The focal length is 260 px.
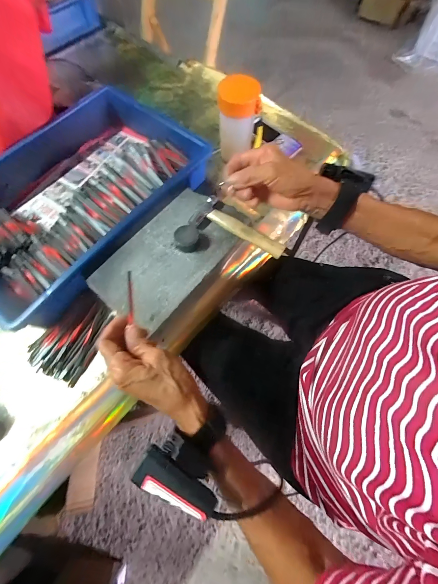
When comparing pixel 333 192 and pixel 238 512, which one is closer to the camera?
pixel 238 512

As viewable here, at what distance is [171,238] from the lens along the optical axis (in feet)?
1.320

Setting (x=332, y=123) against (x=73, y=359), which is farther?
(x=332, y=123)

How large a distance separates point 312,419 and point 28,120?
655 mm

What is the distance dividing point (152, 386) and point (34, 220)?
430 millimetres

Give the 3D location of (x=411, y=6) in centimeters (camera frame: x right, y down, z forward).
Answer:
(120.3, -178.4, 159.4)

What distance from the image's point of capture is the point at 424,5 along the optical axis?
1.568m

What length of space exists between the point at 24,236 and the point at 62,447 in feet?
1.107

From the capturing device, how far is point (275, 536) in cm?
21.4

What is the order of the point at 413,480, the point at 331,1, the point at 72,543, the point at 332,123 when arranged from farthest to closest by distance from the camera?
the point at 331,1 → the point at 332,123 → the point at 72,543 → the point at 413,480

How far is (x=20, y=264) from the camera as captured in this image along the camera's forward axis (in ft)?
1.334

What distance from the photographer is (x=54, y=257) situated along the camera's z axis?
1.362 feet

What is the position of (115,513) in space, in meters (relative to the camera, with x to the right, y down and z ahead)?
(-0.301, 0.642, 0.747)

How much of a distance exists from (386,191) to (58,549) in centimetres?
171.9

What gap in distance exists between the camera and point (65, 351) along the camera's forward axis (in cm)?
37.8

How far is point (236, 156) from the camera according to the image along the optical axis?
0.328 m

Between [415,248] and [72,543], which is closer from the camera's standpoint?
[415,248]

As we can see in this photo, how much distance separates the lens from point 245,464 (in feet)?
0.792

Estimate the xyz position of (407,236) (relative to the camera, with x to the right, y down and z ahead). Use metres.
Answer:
(0.227, -0.067, 0.308)

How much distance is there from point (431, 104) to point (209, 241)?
1793 mm

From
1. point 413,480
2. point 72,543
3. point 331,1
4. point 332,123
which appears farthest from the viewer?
point 331,1

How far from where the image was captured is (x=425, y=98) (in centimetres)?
139.3

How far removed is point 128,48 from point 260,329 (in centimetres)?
92.8
